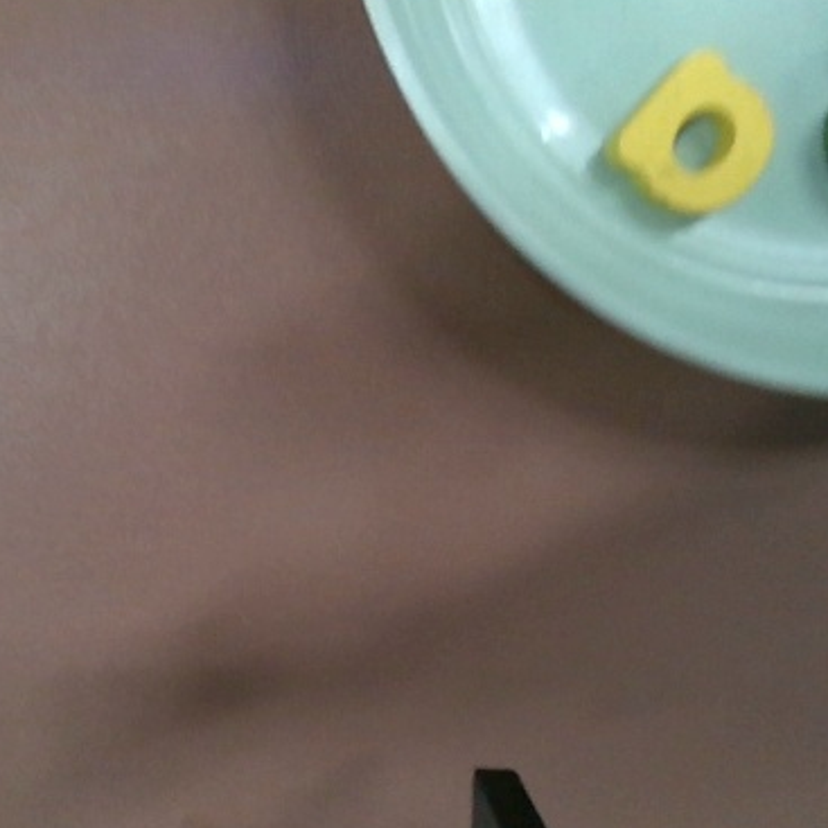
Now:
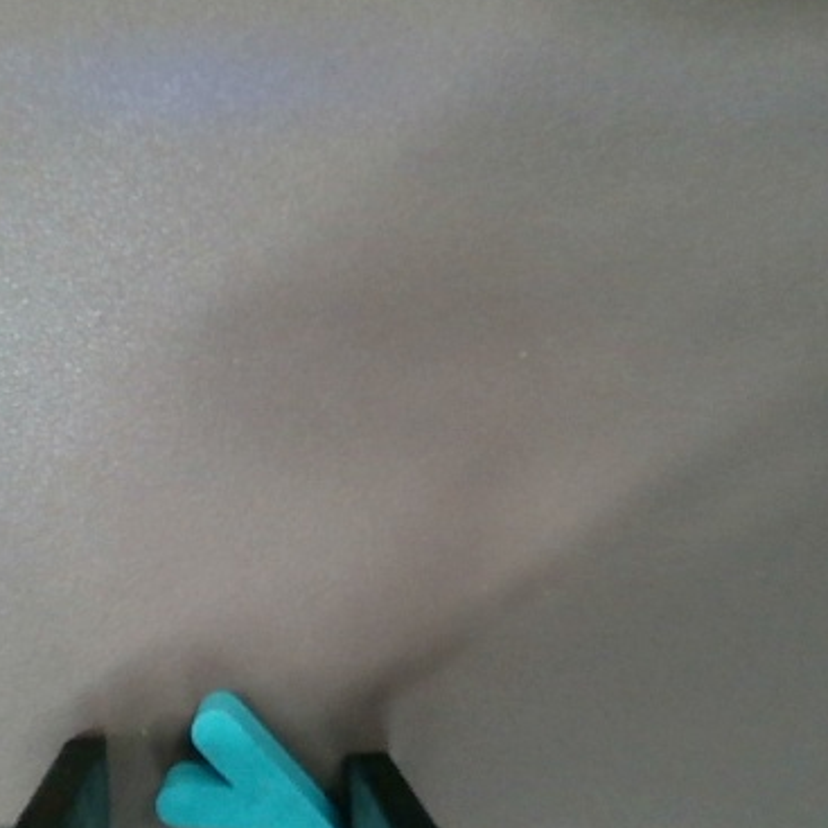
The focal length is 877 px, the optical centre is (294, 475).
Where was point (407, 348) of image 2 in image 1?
[367, 624]
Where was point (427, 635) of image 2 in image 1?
[355, 819]
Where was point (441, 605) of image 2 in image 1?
[367, 800]
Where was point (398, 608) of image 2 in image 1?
[336, 798]
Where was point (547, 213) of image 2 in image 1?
[476, 549]
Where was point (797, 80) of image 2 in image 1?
[655, 489]
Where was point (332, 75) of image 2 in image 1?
[340, 435]
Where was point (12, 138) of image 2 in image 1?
[101, 440]
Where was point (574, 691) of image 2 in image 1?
out of view
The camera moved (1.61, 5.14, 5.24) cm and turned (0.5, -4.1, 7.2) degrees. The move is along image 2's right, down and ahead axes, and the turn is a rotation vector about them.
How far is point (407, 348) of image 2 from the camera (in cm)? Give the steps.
In image 1: (367, 624)
Lens distortion: small
With the camera's turn undone = (367, 624) rotated by (-0.5, 4.1, -7.2) degrees = (450, 619)
Shift in y = 619 - 348 = 271 px
Pixels from centre = 619 - 475 = 144 px
Depth = (focal length · move down - pixels from centre · move ahead) / shift = (877 · 5.14 - 144 · 5.24) / 271 = (4507.78 - 754.56) / 271 = 3753.22 / 271 = 13.8 cm
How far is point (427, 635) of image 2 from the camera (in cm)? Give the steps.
In image 1: (355, 819)
Lens distortion: small
With the camera's turn undone = (355, 819) rotated by (-0.5, 4.1, -7.2) degrees = (462, 817)
Shift in y = 817 - 635 = 182 px
Pixels from centre = 817 - 475 = 342 px
Depth = (focal length · move down - pixels from centre · move ahead) / shift = (877 · 5.14 - 342 · 5.24) / 182 = (4507.78 - 1792.08) / 182 = 2715.7 / 182 = 14.9 cm
